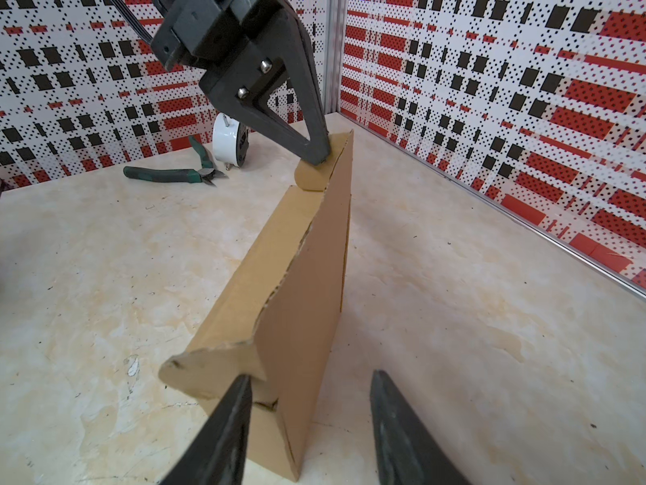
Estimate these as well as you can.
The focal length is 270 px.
distance camera to pixel (236, 221) - 415mm
farthest of pixel (212, 95) and pixel (54, 26) - Pixel (54, 26)
pixel (42, 434) vs pixel (161, 168) nearer - Pixel (42, 434)
pixel (389, 339) or pixel (276, 382) farther away - Pixel (389, 339)
distance pixel (236, 221) to pixel (212, 95) - 262mm
